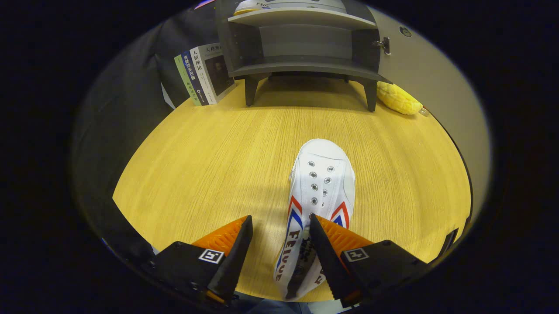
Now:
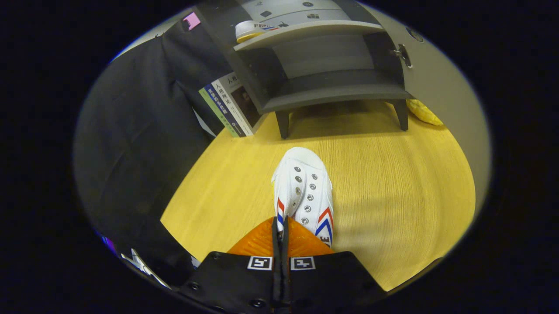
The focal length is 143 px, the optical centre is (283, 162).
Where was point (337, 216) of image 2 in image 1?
hidden
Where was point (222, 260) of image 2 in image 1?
on the gripper
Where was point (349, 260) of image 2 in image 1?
on the gripper
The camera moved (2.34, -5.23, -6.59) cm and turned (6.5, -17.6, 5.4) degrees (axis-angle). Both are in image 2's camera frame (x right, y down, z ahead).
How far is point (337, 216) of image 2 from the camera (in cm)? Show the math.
In image 1: hidden, so can't triangulate
Estimated depth: about 18.9 cm
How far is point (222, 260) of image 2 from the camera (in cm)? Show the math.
In image 1: it moves with the camera, so can't triangulate
Estimated depth: about 5.9 cm
